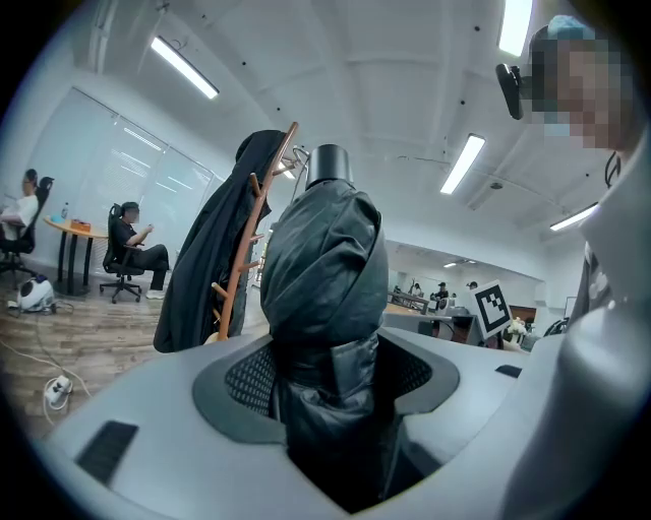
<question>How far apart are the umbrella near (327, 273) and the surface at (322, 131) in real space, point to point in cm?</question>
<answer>381</answer>
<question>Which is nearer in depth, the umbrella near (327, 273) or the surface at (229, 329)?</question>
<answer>umbrella near (327, 273)</answer>
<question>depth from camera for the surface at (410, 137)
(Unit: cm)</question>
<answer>226</answer>
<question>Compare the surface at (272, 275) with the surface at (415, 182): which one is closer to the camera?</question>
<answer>surface at (272, 275)</answer>
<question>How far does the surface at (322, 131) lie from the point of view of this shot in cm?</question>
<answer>275</answer>
